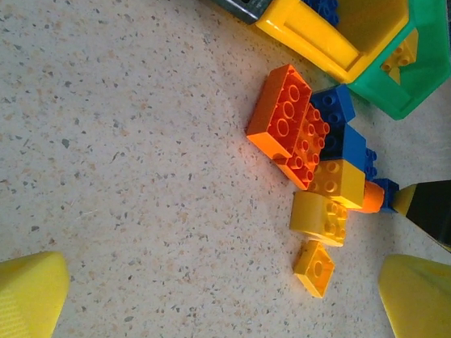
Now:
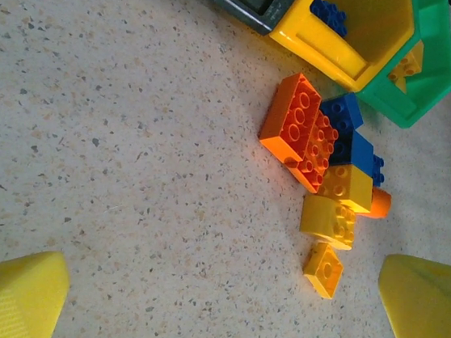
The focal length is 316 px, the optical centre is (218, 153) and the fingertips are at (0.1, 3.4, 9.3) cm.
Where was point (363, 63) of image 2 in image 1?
[355, 53]
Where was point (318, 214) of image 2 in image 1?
[308, 212]
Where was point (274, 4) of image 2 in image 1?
out of view
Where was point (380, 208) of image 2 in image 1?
[372, 202]
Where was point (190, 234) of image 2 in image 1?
[172, 237]
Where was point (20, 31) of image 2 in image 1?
out of view
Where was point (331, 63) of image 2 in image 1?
[322, 53]
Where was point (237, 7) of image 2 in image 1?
out of view
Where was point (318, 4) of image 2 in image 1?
out of view
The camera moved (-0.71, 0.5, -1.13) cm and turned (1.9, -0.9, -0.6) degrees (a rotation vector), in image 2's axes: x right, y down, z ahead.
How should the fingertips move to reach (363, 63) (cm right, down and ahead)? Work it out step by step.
Match in image 1: (355, 53)
Lens distortion: small
Corrected for the turn = (355, 53) rotated by (-1.9, 0.9, 0.6) degrees = (361, 65)
Disparity in x = 361 - 363 = -2 px, too small to triangulate
Depth by eye ~ 27.0 cm
Right of the camera ~ 12.5 cm
Down from the camera ~ -7.8 cm
Offset = (right, down, depth) - fingertips = (12.5, -7.8, 27.0) - (0.1, 3.4, 9.3) = (12.4, -11.2, 17.7) cm
Is that point where the fingertips would close? no
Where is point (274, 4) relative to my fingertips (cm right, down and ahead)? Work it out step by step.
Match in image 1: out of view, so can't triangulate
Depth by eye ~ 20.2 cm
Right of the camera = (x - centre x) * depth / focal length = (274 - 218) * 20.2 / 316 = 3.6 cm
Down from the camera = (y - centre y) * depth / focal length = (4 - 153) * 20.2 / 316 = -9.5 cm
Offset = (right, down, depth) - fingertips = (3.6, -9.5, 20.2) - (0.1, 3.4, 9.3) = (3.5, -12.9, 10.9) cm
Is that point where the fingertips would close? no
